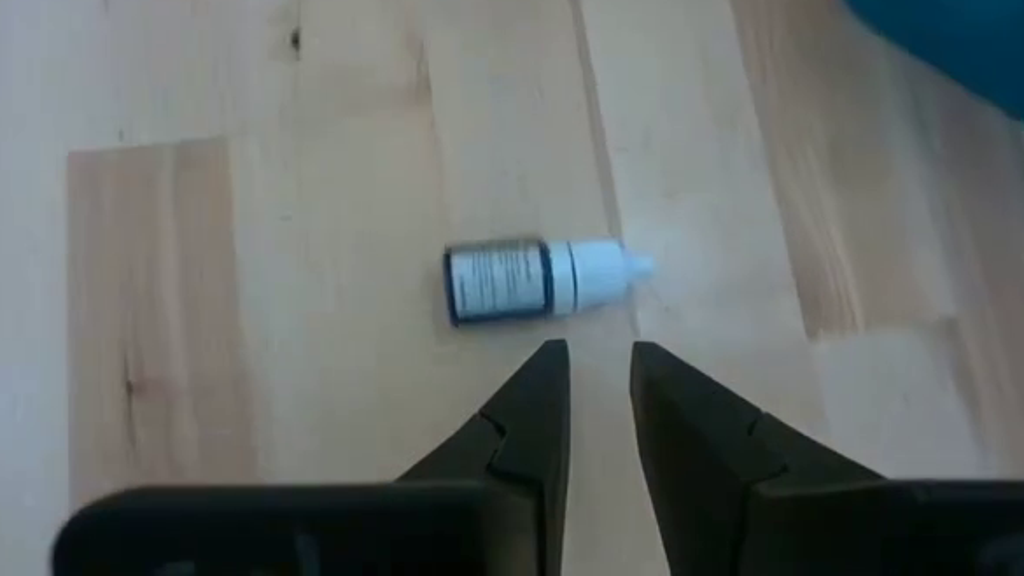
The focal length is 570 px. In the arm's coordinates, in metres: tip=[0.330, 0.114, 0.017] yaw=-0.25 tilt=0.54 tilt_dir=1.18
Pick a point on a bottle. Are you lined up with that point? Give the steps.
Bottle: pixel (515, 279)
Where the gripper would land: (577, 363)
Gap right in the image: about -0.015 m
Gap up in the image: about 0.020 m
Image right, in the arm's axes = (cos(yaw), sin(yaw)) = (cos(-0.25), sin(-0.25)) = (0.969, -0.247)
Image up, in the arm's axes = (-sin(yaw), cos(yaw)) = (0.247, 0.969)
Move = gap right * image right + gap up * image up = -0.015 * (0.969, -0.247) + 0.020 * (0.247, 0.969) = (-0.010, 0.023) m
Target = tip + move = (0.330, 0.114) + (-0.010, 0.023) = (0.320, 0.137) m
Length of the move = sqrt((-0.010)^2 + 0.023^2) = 0.025 m
Lined up (within 0.02 m)? 0.025 >= 0.02, so no
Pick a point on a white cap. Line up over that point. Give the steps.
White cap: pixel (597, 270)
Where the gripper would land: (577, 363)
Gap right in the image: about 0.004 m
Gap up in the image: about 0.023 m
Image right, in the arm's axes = (cos(yaw), sin(yaw)) = (cos(-0.25), sin(-0.25)) = (0.969, -0.247)
Image up, in the arm's axes = (-sin(yaw), cos(yaw)) = (0.247, 0.969)
Move = gap right * image right + gap up * image up = 0.004 * (0.969, -0.247) + 0.023 * (0.247, 0.969) = (0.010, 0.021) m
Target = tip + move = (0.330, 0.114) + (0.010, 0.021) = (0.340, 0.135) m
Length of the move = sqrt(0.010^2 + 0.021^2) = 0.023 m
Already lined up (within 0.02 m)? 0.023 >= 0.02, so no
